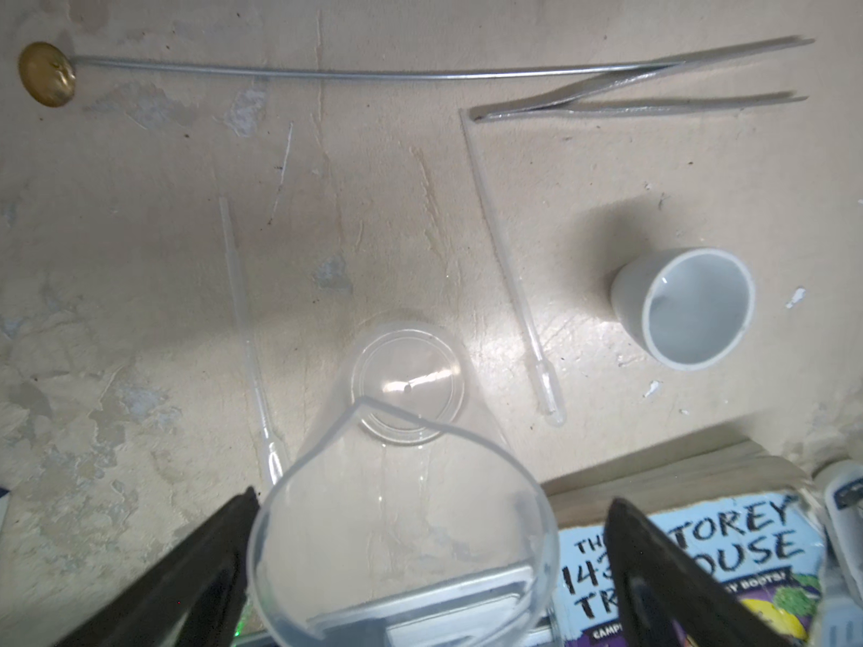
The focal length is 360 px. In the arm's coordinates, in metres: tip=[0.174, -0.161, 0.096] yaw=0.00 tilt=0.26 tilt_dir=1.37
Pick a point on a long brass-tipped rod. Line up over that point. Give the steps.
Long brass-tipped rod: at (327, 73)
Where the gripper would land: (418, 383)
Error right in the image ~ -0.035 m
Error up in the image ~ 0.126 m
Image right, in the arm's axes = (cos(yaw), sin(yaw)) = (cos(0.00), sin(0.00)) = (1.000, 0.000)
Image up, in the arm's axes = (-sin(yaw), cos(yaw)) = (0.000, 1.000)
Move = error right * image right + error up * image up = -0.035 * (1.000, 0.000) + 0.126 * (0.000, 1.000) = (-0.035, 0.126) m
Target = tip + move = (0.174, -0.161) + (-0.035, 0.126) = (0.139, -0.035) m
Length of the move = sqrt((-0.035)**2 + 0.126**2) = 0.131 m
Lined up before moving (within 0.02 m)? 0.131 >= 0.02, so no
